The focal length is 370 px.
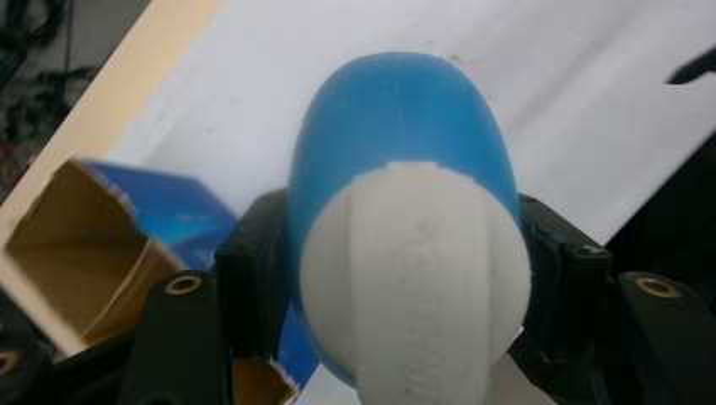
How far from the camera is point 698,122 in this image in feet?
1.171

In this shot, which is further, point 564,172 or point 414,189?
point 564,172

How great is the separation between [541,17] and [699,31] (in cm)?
14.7

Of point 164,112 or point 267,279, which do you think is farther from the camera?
point 164,112

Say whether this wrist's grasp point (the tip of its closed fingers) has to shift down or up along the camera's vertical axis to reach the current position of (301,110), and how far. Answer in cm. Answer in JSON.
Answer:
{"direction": "up", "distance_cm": 11.1}

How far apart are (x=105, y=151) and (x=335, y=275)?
1.664 ft

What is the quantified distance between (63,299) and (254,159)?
0.219 meters

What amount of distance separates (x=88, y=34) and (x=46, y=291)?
4.986 feet

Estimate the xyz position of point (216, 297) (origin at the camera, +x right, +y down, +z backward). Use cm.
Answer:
(-2.5, 1.7, -6.6)

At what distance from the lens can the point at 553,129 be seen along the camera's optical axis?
376 mm

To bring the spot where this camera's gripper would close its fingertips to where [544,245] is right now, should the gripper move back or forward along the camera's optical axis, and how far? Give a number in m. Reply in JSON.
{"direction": "back", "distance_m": 0.036}

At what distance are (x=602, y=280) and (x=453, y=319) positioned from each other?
1.46 inches

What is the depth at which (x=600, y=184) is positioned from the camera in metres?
0.369

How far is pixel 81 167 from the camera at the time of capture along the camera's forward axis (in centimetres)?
28.6

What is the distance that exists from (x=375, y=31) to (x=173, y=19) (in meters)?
0.253

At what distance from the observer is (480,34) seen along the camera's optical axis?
1.271 feet

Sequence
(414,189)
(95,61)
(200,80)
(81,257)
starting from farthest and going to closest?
1. (95,61)
2. (200,80)
3. (81,257)
4. (414,189)

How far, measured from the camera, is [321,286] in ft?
0.213

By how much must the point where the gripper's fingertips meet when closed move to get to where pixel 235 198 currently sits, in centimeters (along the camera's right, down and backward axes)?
(-15.2, -1.1, -31.5)

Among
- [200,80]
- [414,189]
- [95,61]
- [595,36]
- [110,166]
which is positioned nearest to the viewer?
[414,189]

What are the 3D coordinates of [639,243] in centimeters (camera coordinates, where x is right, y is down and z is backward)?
(37.0, 5.5, -47.4)

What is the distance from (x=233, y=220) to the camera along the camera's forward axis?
1.333ft

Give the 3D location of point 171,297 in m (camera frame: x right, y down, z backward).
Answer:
(-0.034, 0.018, -0.067)

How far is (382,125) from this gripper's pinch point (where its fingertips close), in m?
0.046

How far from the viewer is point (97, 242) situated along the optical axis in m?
0.360

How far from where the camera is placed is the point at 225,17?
43.2 centimetres
